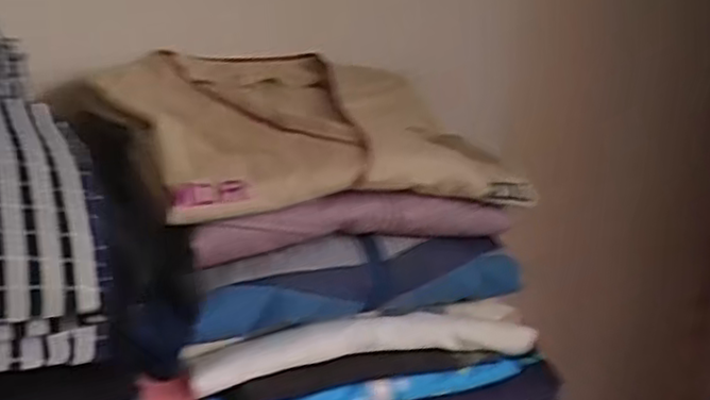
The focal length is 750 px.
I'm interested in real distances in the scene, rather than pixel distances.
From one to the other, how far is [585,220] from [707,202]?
0.29 meters

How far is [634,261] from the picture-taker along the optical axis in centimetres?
115.3

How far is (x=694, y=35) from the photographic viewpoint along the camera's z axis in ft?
3.33

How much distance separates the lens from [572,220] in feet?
4.23

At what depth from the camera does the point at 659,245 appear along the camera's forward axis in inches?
43.15

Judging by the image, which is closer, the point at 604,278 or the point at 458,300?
the point at 458,300

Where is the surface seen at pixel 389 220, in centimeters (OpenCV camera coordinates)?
(2.4, 1.5, 53.0)

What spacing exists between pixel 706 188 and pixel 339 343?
676 millimetres

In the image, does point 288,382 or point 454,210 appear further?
point 454,210

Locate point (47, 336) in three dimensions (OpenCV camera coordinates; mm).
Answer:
(-133, 59, 326)

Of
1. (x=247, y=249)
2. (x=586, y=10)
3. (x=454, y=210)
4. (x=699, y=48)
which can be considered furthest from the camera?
(x=586, y=10)

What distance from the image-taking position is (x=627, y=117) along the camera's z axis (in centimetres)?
115.8

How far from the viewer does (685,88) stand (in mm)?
1042

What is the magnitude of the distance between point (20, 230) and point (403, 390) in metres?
0.32

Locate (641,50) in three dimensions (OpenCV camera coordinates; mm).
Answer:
(435, -227, 1143)

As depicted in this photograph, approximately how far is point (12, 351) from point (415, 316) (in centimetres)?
30.8

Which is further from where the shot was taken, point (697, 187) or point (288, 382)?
point (697, 187)

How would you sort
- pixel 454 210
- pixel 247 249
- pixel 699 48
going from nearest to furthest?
pixel 247 249, pixel 454 210, pixel 699 48

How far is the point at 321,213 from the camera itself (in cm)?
49.2

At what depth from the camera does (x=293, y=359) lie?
0.49 metres

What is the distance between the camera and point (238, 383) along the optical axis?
1.558 feet

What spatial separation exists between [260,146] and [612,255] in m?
0.85

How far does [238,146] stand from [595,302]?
89.2 centimetres
